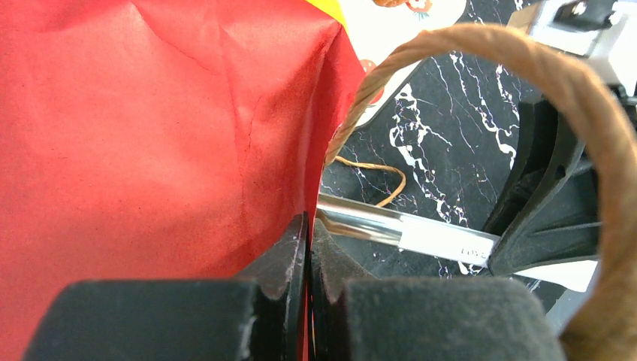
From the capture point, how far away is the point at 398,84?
1.158 feet

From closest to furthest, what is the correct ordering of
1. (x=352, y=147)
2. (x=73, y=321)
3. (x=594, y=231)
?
(x=73, y=321) → (x=594, y=231) → (x=352, y=147)

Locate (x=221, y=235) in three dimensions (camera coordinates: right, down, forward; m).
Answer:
(-0.069, 0.039, 0.245)

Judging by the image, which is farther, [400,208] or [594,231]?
[400,208]

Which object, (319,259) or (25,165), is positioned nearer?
(319,259)

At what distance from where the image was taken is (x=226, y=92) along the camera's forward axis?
24.4 centimetres

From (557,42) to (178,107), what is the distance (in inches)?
9.75

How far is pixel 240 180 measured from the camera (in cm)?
24.9

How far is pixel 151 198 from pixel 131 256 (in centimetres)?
4.2

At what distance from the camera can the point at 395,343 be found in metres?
0.031

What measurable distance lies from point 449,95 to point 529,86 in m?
0.154

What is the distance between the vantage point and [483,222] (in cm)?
40.8

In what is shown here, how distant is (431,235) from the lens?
0.751 feet

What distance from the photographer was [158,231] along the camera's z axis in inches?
9.06

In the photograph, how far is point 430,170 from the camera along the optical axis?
374 millimetres

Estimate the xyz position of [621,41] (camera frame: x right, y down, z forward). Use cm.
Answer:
(17.0, -7.8, 17.7)

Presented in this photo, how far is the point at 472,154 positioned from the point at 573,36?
22.8cm
